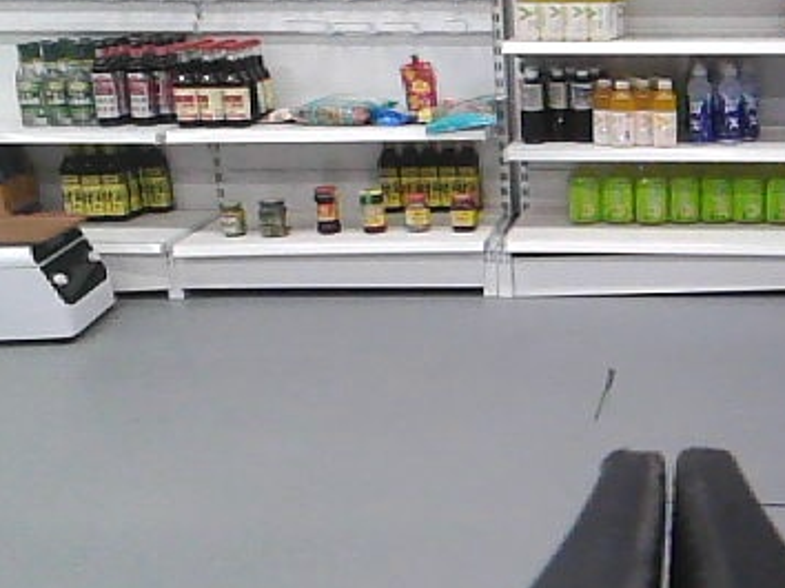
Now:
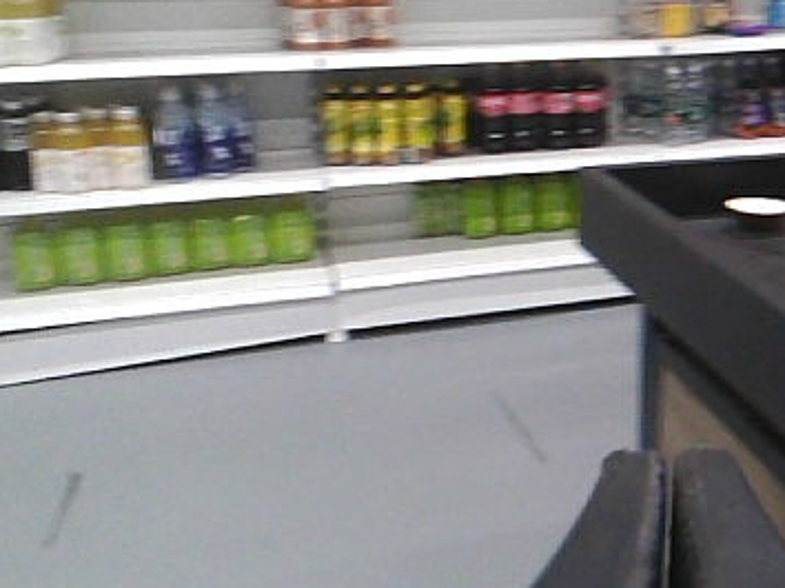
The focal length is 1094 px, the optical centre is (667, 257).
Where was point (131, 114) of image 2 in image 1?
[668, 85]
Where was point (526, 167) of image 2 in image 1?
out of view
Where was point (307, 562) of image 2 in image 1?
out of view
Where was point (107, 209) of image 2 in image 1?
[642, 162]
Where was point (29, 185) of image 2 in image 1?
[589, 138]
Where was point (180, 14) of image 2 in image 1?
[711, 3]
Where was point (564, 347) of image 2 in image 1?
out of view
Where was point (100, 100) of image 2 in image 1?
[644, 72]
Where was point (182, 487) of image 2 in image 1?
[688, 395]
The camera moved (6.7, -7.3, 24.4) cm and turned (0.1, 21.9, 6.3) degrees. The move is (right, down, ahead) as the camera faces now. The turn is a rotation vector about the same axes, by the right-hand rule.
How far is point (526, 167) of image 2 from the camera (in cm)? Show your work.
In image 1: out of view, so can't triangulate
Estimated depth ≈ 304.3 cm
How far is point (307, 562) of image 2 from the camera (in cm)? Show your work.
In image 1: out of view, so can't triangulate
Estimated depth ≈ 189.3 cm
